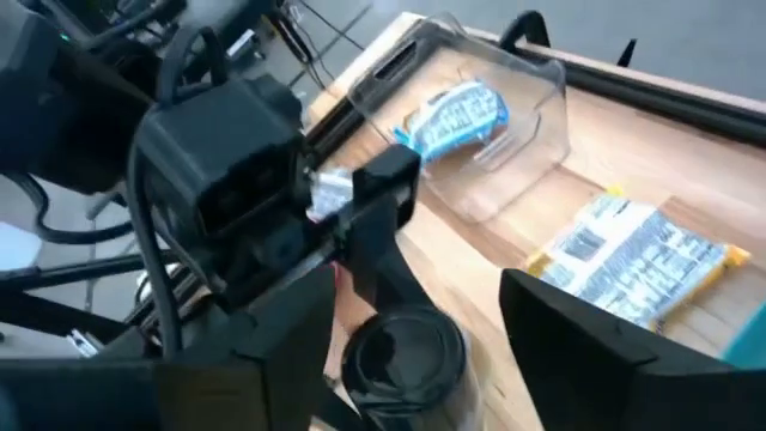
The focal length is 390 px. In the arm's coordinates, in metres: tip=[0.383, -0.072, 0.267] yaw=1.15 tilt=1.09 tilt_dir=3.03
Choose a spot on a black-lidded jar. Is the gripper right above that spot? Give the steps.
Black-lidded jar: pixel (408, 375)
Where the gripper would land: (580, 428)
Error right in the picture ≈ -0.018 m
Error up in the picture ≈ -0.016 m (as if seen from straight overhead; perspective puts the point's pixel above the landing spot)
Picture right, in the arm's axes = (cos(yaw), sin(yaw)) = (cos(1.15), sin(1.15)) = (0.408, 0.913)
Picture up, in the arm's axes = (-sin(yaw), cos(yaw)) = (-0.913, 0.408)
Move = error right · picture right + error up · picture up = -0.018 · (0.408, 0.913) + (-0.016) · (-0.913, 0.408) = (0.007, -0.023) m
New position = tip + move = (0.383, -0.072) + (0.007, -0.023) = (0.390, -0.095) m
Length of the move = √(0.007² + (-0.023)²) = 0.024 m
Lined up (within 0.02 m)? 0.024 ≥ 0.02, so no
